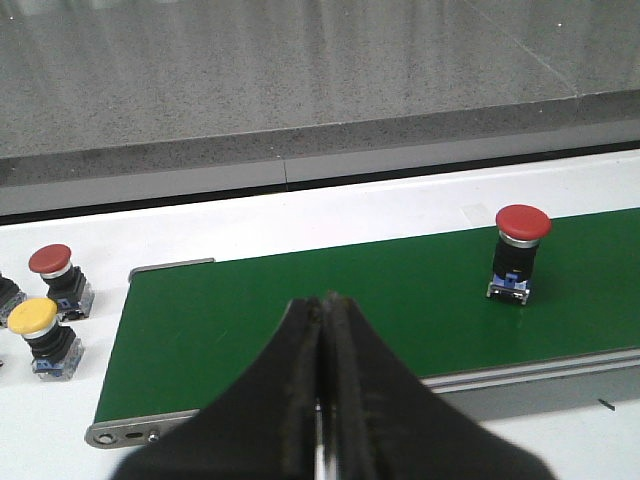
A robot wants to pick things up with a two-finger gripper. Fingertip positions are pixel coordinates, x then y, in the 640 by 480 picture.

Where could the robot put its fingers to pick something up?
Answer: [[11, 341], [78, 330]]

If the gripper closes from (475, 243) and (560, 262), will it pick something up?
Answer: Yes

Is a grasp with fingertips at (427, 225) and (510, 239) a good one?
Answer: No

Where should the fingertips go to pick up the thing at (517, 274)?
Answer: [[476, 241], [559, 259]]

